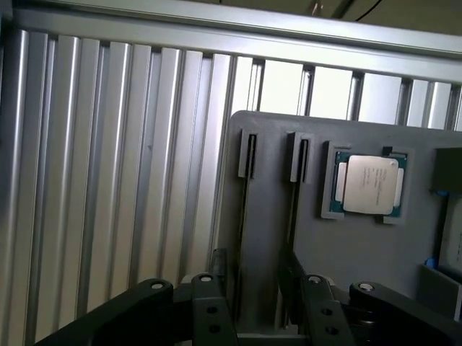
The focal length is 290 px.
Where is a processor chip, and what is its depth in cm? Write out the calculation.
Position in the image: (371, 180)
Edges: (367, 213), (374, 156)
Size in the image = √((374 - 367)² + (213 - 156)²) = 57 px
Actual size ≈ 4.2 cm
Distance = focal length · actual size / size in the image = 290 · 4.2 / 57 = 21.4 cm
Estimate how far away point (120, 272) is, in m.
0.23
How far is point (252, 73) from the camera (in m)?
0.23
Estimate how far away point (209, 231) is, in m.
0.23
